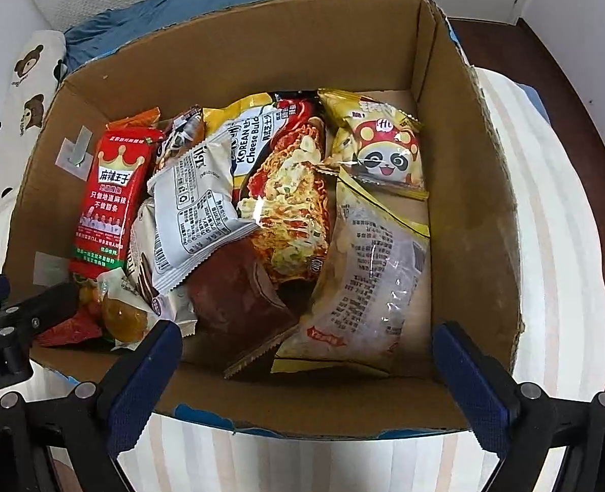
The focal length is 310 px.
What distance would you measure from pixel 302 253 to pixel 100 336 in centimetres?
19.7

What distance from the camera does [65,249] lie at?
25.2 cm

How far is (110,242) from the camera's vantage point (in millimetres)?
235

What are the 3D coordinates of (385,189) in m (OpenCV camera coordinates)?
(0.063, -0.043, 0.230)

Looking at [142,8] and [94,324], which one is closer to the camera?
[94,324]

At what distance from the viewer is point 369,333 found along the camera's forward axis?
0.567 ft

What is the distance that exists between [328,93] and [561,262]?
0.813 ft

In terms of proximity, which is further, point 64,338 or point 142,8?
point 142,8

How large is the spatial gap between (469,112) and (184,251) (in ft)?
0.63

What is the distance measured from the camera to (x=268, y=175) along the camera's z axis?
223mm

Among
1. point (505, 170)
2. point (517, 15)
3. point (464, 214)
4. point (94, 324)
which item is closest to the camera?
point (505, 170)

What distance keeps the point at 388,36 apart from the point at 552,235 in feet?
0.71

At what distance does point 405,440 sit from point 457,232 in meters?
0.16

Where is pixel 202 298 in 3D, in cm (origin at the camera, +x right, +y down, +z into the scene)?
(-7.1, 3.7, 21.1)

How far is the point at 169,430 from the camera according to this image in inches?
8.83

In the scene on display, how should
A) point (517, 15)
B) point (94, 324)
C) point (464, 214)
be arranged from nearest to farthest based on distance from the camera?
point (464, 214)
point (94, 324)
point (517, 15)

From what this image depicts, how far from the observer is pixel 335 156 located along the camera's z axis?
21.1cm

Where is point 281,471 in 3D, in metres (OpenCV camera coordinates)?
(-0.018, 0.182, 0.203)

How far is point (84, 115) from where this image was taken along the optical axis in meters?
0.25

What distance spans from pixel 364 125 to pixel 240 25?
0.12 m

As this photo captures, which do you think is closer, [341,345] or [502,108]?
[341,345]

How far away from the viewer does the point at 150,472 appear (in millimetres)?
216

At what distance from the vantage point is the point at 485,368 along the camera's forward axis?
0.08 meters
